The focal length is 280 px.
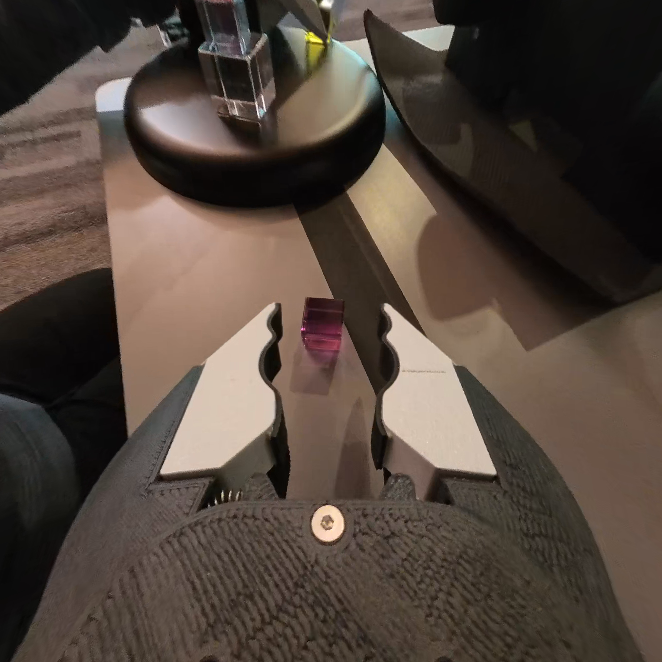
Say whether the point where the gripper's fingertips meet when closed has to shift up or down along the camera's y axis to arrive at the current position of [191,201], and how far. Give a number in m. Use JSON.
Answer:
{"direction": "up", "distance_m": 0.095}

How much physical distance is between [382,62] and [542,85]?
0.479 feet

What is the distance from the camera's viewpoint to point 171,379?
171 mm

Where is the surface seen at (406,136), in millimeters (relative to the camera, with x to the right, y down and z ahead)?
(75, -193, 276)

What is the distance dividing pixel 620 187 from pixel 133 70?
240.3 cm

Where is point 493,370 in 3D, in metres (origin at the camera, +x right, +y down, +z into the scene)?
(0.104, 0.025, 0.177)

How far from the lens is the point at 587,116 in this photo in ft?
0.72

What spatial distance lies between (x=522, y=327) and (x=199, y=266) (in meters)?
0.23

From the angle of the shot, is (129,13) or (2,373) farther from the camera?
(2,373)

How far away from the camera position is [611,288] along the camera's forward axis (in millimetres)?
197

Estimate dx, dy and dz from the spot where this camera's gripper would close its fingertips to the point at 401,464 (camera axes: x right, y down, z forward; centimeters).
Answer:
(1.8, 4.7, -8.4)

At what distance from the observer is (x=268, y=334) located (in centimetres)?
10.7

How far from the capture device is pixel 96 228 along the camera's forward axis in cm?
110.9

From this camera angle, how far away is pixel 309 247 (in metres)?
0.21

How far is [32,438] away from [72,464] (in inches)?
1.51

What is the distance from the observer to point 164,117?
227 millimetres

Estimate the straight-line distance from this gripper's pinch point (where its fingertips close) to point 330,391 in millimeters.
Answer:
53

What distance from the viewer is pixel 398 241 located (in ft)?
0.72

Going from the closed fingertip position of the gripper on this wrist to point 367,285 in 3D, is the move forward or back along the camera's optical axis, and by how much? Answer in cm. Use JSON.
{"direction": "forward", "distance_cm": 4.9}

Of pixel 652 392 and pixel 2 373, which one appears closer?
pixel 652 392

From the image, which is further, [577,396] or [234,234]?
[234,234]

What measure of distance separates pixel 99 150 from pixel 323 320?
1.79 m

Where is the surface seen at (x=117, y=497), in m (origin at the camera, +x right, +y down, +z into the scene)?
(-0.044, 0.035, 0.058)

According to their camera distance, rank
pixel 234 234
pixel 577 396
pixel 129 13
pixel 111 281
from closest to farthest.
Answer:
1. pixel 577 396
2. pixel 234 234
3. pixel 129 13
4. pixel 111 281

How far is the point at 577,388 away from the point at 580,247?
113 millimetres

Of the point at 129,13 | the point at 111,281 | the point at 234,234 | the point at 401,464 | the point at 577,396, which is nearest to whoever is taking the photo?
the point at 401,464

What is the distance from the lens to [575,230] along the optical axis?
219 millimetres
